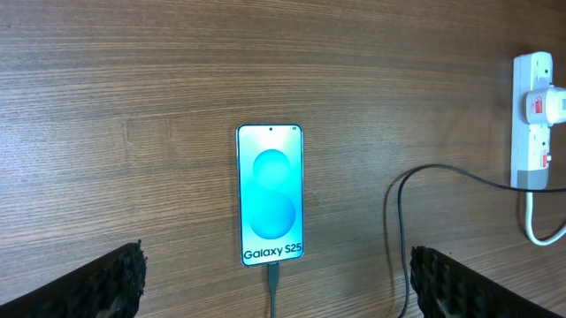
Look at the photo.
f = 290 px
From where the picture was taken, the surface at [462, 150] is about 407 mm away.
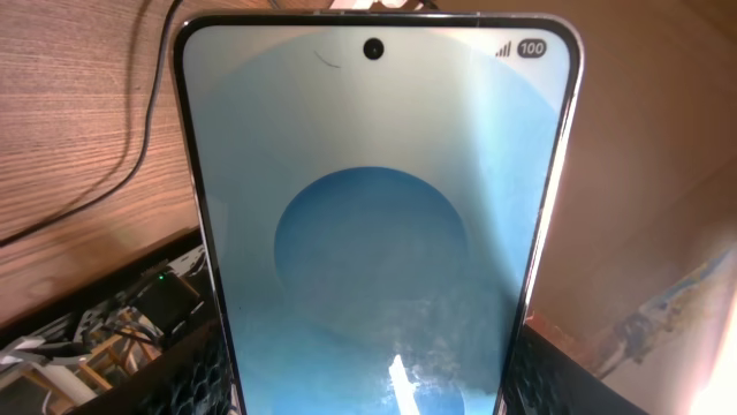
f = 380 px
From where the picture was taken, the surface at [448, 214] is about 75 mm away.
